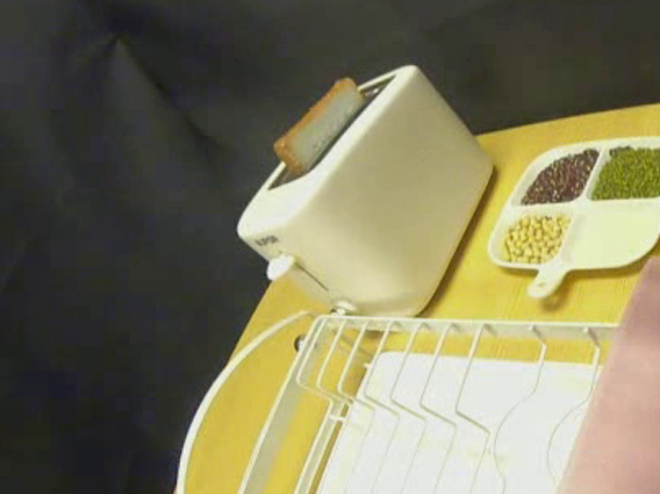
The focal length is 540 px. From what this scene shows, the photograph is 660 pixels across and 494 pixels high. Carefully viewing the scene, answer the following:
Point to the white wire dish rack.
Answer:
[321,435]

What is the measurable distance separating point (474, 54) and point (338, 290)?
33.7cm

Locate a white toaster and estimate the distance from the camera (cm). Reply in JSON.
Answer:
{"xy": [370, 193], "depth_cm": 42.0}

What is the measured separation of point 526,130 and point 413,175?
217 millimetres

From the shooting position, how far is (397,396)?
1.302 ft

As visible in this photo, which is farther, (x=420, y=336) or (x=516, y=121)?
(x=516, y=121)

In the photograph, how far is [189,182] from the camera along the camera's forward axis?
99.9cm

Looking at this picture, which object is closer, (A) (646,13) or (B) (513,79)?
(A) (646,13)

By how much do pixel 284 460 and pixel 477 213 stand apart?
1.058ft

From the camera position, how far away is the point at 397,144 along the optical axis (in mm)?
446

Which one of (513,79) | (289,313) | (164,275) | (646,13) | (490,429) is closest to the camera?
(490,429)

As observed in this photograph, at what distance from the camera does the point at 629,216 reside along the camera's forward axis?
348 mm

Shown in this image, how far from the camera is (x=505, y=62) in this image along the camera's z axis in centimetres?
54.5

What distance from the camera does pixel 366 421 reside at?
0.402 m

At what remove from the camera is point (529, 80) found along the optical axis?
0.545m

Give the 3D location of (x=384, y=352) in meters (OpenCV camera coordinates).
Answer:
(0.043, 0.098, 0.435)

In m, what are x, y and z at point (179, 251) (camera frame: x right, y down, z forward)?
(-0.290, -0.002, 0.987)

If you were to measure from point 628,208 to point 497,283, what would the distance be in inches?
4.95

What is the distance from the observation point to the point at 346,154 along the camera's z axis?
1.354 ft
